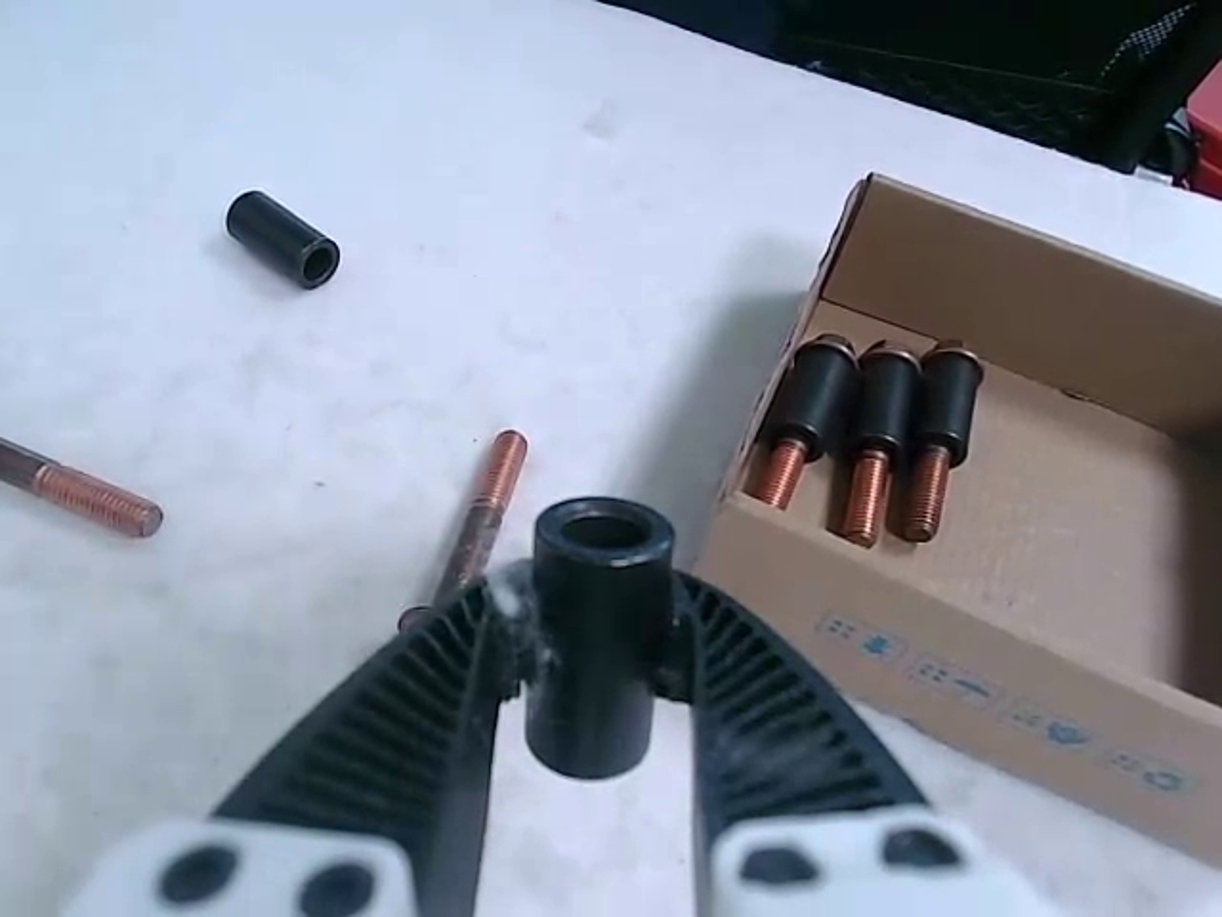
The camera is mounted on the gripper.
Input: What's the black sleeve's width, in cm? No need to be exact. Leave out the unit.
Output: 2
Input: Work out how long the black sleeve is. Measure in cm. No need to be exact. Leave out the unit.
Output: 4
